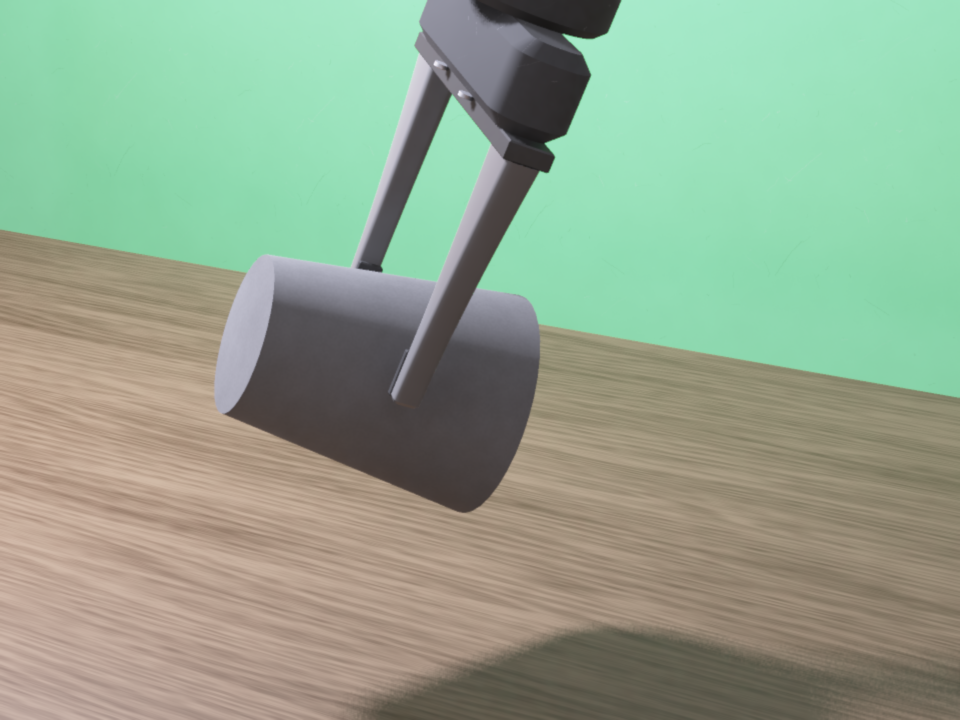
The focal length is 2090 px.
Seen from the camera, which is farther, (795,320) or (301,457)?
(795,320)

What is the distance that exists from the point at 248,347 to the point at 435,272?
62.5 centimetres

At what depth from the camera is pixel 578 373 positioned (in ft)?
3.352

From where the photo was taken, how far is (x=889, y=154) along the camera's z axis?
1094 millimetres

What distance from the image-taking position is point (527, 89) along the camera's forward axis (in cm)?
59.3

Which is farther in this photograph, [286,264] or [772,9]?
[772,9]

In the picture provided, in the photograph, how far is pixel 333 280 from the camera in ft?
2.150

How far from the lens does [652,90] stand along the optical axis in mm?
1162

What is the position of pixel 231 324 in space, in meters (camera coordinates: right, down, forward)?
(-0.081, -0.012, 0.681)

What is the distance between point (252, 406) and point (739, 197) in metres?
0.554

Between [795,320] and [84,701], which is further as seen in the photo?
[795,320]

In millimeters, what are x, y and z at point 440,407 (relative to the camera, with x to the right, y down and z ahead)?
(-12, 15, 652)

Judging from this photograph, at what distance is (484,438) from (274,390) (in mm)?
68

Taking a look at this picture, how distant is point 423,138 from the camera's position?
694mm

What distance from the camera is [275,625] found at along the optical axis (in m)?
0.730

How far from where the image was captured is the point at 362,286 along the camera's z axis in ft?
2.157
